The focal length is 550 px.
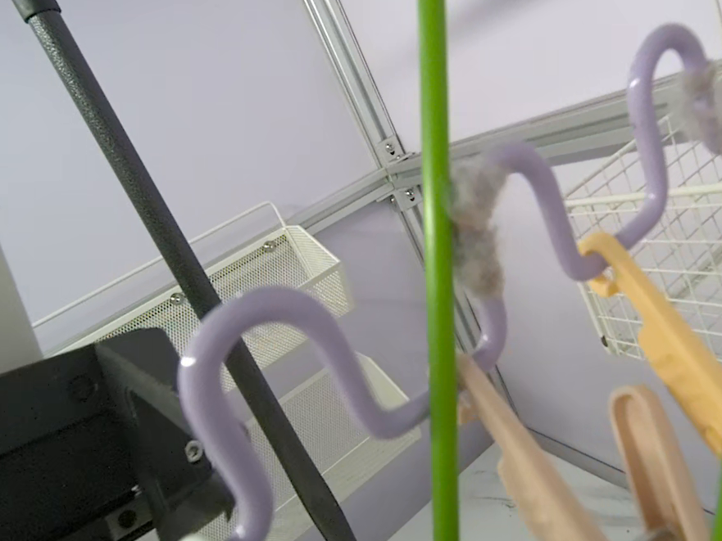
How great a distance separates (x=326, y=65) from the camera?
71.6 centimetres

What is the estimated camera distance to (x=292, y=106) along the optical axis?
70.4cm

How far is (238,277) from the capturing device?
0.665 meters

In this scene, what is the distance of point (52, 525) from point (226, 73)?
0.579 metres

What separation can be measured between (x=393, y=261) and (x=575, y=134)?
37.2 centimetres

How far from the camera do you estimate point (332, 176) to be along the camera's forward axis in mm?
724

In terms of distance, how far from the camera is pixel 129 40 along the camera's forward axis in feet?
2.109

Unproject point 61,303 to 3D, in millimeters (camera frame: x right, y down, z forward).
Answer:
(-305, 34, 631)

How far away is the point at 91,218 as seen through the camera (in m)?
0.638

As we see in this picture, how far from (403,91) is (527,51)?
0.225 m

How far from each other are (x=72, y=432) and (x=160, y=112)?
533mm

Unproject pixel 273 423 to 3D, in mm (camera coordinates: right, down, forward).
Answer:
(-56, 98, 385)

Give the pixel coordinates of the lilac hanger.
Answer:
[202, 380]

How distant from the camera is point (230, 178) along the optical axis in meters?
0.682

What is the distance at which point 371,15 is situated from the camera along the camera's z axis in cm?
64.0
